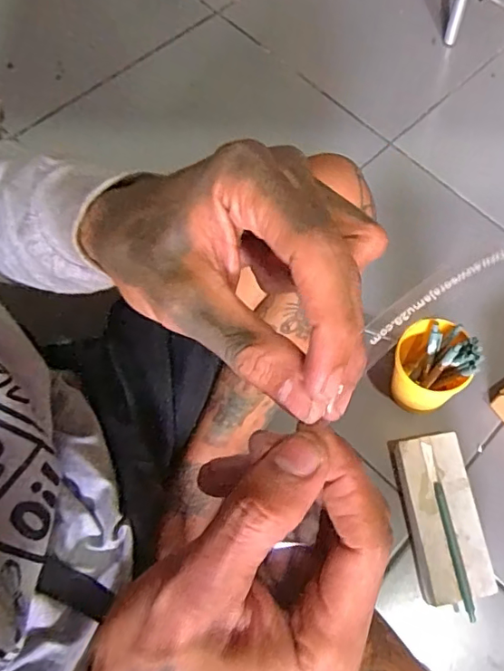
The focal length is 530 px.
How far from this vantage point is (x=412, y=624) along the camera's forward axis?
564 mm

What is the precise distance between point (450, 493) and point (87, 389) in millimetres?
398

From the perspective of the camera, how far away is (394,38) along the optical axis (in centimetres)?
91.0

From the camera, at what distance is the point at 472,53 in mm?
872

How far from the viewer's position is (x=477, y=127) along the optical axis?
0.808 metres

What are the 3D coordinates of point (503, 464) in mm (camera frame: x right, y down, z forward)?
(322, 164, 623)

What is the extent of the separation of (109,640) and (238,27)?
3.225 feet

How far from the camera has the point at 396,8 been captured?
3.096 feet

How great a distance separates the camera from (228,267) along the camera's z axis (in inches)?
8.11

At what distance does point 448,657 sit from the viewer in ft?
1.789

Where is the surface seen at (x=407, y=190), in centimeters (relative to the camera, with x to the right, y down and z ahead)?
(24.8, -22.6, 79.6)

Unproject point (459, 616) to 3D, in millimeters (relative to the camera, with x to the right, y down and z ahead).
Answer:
(236, 316, 562)

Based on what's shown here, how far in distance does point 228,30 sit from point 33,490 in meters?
0.833

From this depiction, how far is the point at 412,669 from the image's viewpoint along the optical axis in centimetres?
46.5

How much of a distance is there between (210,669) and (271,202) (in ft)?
0.495

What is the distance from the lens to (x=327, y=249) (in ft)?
0.564
